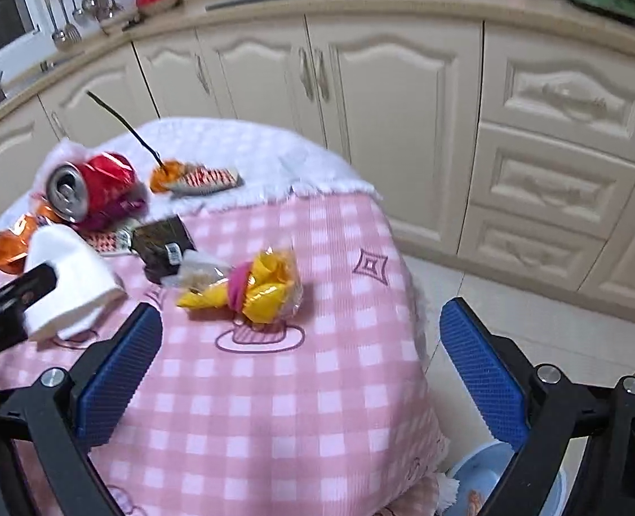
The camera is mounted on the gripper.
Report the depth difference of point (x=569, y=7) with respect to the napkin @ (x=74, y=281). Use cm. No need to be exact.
Point (x=569, y=7) is farther by 23 centimeters.
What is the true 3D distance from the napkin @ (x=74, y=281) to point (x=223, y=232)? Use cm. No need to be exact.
I get 13 centimeters.
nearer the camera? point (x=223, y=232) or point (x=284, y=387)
The nearer one is point (x=284, y=387).
